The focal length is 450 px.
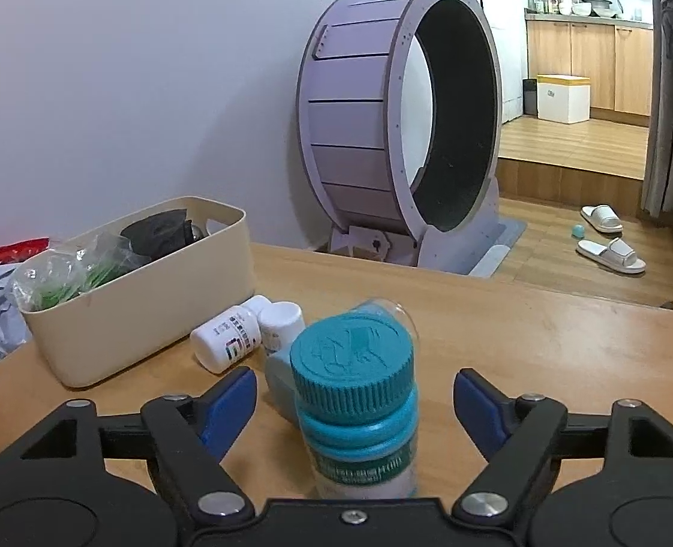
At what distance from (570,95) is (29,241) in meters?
2.974

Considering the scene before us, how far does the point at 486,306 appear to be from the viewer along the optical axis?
0.319 metres

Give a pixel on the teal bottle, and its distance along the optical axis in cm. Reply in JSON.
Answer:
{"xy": [356, 403], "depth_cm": 12.7}

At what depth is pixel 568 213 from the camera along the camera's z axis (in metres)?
1.698

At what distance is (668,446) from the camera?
6.2cm

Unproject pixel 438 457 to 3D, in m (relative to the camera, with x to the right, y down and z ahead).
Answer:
(0.051, 0.092, 0.207)

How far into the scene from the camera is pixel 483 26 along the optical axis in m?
1.242

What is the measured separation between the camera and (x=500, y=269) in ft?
4.484

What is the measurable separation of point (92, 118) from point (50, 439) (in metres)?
0.908

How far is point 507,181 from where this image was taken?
6.388 ft

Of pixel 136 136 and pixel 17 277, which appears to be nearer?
pixel 17 277

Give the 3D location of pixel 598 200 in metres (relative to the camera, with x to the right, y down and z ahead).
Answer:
(1.127, -0.315, 1.677)

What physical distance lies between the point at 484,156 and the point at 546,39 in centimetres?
202.1

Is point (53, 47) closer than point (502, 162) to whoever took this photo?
Yes

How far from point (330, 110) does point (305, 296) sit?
797mm

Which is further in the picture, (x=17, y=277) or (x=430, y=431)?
(x=17, y=277)

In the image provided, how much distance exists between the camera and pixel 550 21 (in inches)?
103.48

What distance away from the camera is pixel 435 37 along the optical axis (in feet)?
4.432
